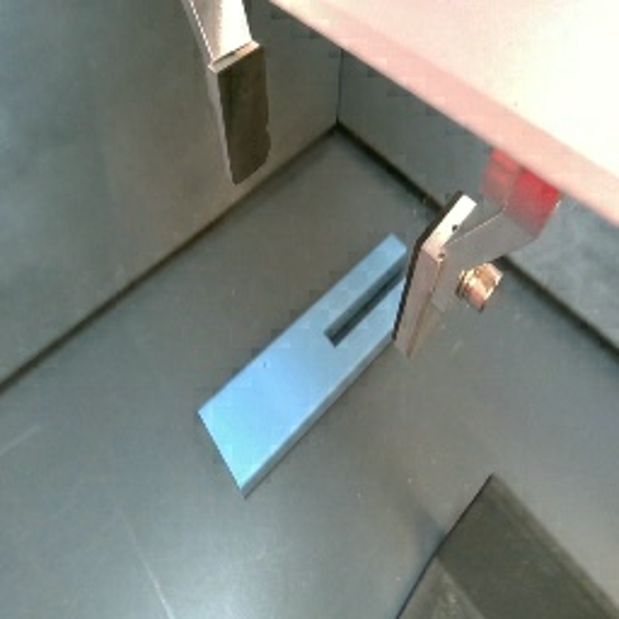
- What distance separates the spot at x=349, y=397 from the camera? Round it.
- Around 22 centimeters.
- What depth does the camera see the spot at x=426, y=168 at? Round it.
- Around 28 centimeters.
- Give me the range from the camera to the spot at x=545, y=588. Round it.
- Around 15 centimeters.
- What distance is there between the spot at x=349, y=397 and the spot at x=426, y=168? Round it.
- Around 15 centimeters.
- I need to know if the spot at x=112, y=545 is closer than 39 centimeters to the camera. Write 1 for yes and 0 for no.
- 1
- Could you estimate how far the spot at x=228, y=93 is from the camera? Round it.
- Around 14 centimeters.
